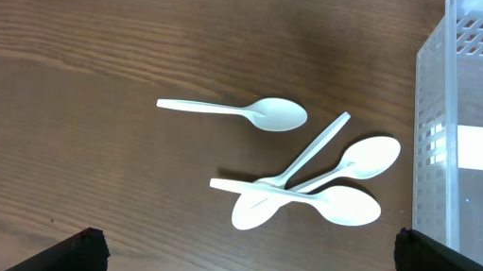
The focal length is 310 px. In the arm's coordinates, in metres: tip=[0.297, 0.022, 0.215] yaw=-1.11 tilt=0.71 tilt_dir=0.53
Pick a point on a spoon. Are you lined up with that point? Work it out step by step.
Spoon: at (275, 113)
Where the gripper would land if lowered straight down: (257, 226)
Gap right in the image ~ 0.019 m
Gap up in the image ~ 0.118 m
Image right, in the arm's axes = (cos(yaw), sin(yaw)) = (cos(-1.11), sin(-1.11)) = (0.445, -0.896)
Image up, in the arm's axes = (-sin(yaw), cos(yaw)) = (0.896, 0.445)
Move = gap right * image right + gap up * image up = 0.019 * (0.445, -0.896) + 0.118 * (0.896, 0.445) = (0.114, 0.035) m
Target = tip + move = (0.297, 0.022) + (0.114, 0.035) = (0.411, 0.057) m
Distance to move = sqrt(0.114**2 + 0.035**2) = 0.119 m
Lined up (within 0.02 m)? 0.119 >= 0.02, so no
